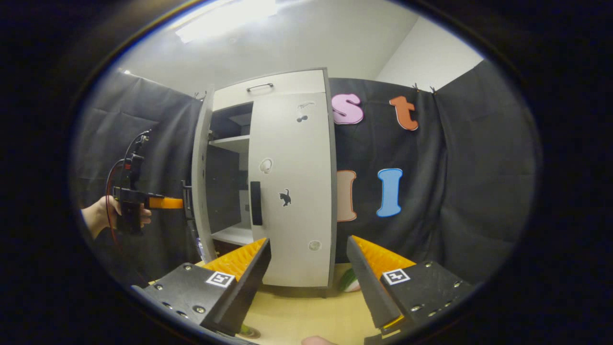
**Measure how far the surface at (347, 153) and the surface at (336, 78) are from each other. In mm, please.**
Approx. 629 mm.

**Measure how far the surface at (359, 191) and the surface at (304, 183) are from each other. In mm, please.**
Approx. 498 mm.

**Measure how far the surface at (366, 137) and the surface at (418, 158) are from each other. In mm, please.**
Approx. 391 mm.

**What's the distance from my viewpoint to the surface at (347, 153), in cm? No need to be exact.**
Approx. 85 cm.

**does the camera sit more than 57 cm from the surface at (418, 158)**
Yes.

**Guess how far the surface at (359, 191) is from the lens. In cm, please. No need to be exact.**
Approx. 85 cm.

